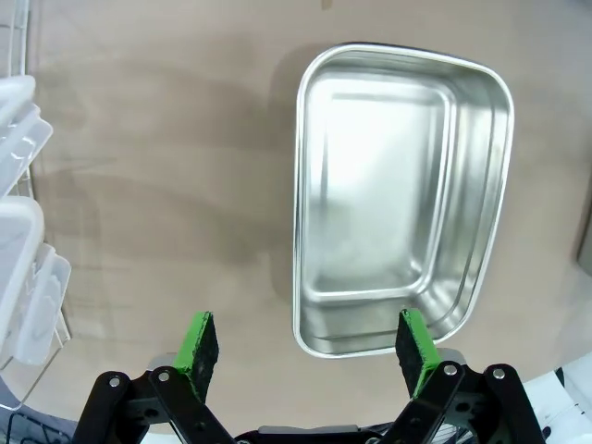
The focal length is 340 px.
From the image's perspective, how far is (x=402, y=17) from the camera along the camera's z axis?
0.18 meters

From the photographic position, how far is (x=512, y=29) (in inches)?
7.35

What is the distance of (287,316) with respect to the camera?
25.7 cm

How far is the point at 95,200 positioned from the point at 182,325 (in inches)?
4.64

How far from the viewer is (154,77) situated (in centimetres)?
18.0

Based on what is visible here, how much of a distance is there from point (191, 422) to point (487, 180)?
0.20m

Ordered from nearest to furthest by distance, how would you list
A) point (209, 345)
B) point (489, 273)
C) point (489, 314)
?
point (209, 345)
point (489, 273)
point (489, 314)

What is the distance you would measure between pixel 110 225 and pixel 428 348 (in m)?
0.21

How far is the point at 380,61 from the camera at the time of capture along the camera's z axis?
0.18m

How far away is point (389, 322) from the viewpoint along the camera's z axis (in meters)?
0.23

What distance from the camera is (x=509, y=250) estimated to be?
0.858ft

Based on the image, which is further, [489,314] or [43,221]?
[489,314]

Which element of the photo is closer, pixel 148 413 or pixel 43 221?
pixel 148 413

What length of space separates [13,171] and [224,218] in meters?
0.14

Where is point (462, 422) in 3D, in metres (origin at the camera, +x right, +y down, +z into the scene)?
(0.055, 0.067, 0.088)

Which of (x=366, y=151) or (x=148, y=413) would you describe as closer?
(x=148, y=413)

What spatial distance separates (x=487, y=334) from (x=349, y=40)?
1.013ft

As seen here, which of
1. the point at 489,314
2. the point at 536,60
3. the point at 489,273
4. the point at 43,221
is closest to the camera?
the point at 43,221

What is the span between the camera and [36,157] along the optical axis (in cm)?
18.5

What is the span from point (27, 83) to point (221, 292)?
193mm

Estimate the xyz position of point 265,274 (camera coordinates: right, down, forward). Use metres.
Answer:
(-0.022, 0.037, 0.240)

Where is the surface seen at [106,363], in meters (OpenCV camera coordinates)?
(-0.176, 0.131, 0.259)

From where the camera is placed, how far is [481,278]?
0.20 m
